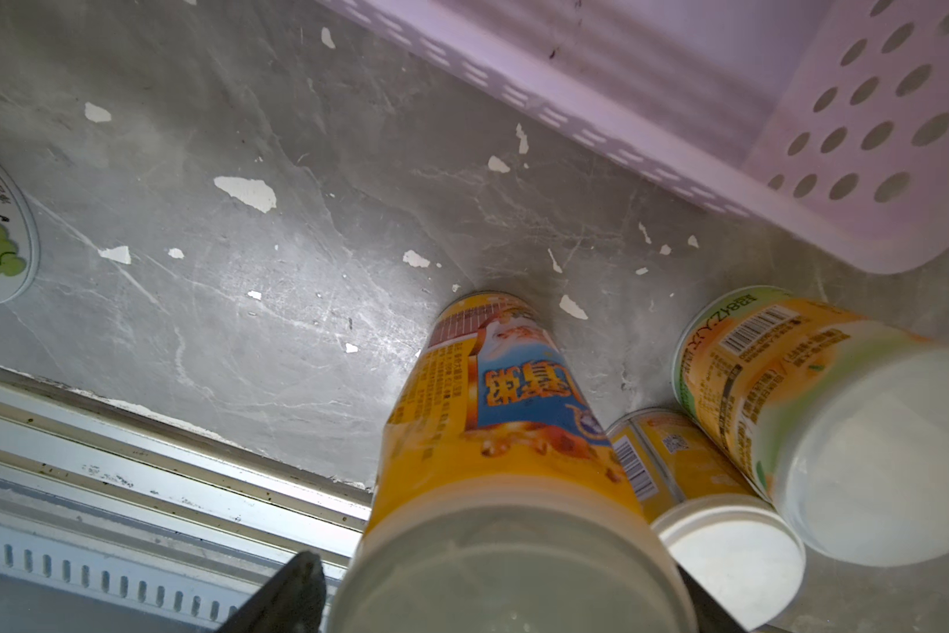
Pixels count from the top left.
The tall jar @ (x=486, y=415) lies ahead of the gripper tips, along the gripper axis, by 1.1 centimeters.
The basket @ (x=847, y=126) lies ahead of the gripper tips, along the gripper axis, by 9.5 centimeters.
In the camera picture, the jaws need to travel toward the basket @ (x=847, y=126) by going up.
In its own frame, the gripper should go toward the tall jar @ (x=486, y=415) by 0.2 centimeters to the right and 3.5 centimeters up.
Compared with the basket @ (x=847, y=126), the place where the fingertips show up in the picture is lower.
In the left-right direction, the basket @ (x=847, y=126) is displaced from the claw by 13.1 centimeters to the right.
